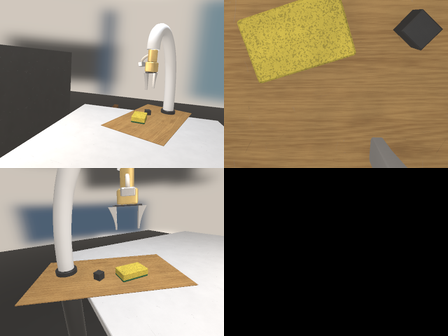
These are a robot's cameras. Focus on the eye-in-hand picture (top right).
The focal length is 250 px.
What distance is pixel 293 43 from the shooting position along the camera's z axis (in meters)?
0.25

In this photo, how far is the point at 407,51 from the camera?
0.981ft

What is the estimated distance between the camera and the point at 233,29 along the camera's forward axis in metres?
0.28

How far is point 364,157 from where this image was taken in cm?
33.2

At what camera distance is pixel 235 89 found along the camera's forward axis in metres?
0.29

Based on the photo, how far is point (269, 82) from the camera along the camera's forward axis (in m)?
0.30

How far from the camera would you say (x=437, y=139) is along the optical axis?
1.092 ft

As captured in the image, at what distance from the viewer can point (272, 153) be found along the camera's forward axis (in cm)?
32.1

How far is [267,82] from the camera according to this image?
29.5 centimetres
